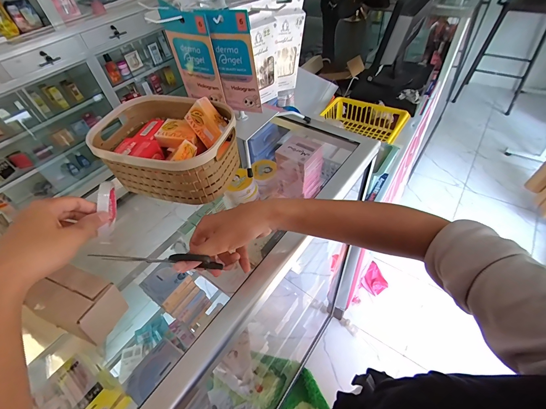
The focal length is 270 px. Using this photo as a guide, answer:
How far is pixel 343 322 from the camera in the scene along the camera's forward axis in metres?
1.282

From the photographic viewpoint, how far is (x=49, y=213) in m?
0.263

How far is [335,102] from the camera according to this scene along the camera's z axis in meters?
0.945

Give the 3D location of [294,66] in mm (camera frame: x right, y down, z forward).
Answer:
(36, -237, 469)

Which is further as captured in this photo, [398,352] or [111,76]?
[111,76]

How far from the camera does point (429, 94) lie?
1.041 meters

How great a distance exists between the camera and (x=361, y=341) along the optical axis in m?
1.237

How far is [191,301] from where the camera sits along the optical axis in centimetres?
50.5

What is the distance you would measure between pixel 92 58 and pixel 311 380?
186.6cm

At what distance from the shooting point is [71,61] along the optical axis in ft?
4.483

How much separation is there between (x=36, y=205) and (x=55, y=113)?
1613 mm

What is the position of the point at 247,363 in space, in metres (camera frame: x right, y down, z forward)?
(-0.099, 0.609, 1.045)

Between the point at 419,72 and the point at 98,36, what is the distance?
153.8 cm

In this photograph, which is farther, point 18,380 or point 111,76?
point 111,76

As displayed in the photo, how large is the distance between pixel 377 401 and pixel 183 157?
40.8cm

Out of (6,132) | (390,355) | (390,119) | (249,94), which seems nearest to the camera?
(249,94)

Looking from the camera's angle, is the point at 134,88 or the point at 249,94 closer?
the point at 249,94

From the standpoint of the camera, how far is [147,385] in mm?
384

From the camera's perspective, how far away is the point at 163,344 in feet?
1.381

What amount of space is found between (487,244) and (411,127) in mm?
739

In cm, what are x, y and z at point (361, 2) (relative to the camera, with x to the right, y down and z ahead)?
(31.1, -71.1, 96.0)

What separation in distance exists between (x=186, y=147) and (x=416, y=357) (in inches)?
51.10

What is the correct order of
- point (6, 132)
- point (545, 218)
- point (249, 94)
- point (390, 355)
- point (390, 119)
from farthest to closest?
point (545, 218)
point (6, 132)
point (390, 355)
point (390, 119)
point (249, 94)
